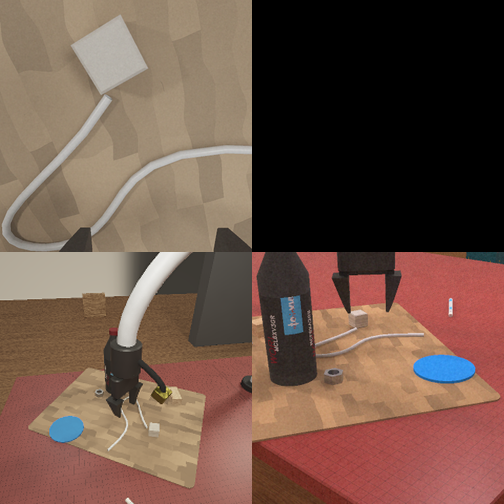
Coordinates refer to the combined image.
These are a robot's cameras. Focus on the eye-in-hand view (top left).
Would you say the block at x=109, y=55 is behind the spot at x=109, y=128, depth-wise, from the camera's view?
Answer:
nope
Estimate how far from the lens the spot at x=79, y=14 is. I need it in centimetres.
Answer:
around 12.4 cm
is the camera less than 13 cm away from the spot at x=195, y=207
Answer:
nope
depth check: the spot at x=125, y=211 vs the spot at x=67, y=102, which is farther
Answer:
the spot at x=125, y=211
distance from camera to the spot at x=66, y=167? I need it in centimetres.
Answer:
around 15.7 cm
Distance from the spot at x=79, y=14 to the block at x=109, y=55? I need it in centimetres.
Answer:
around 3.8 cm
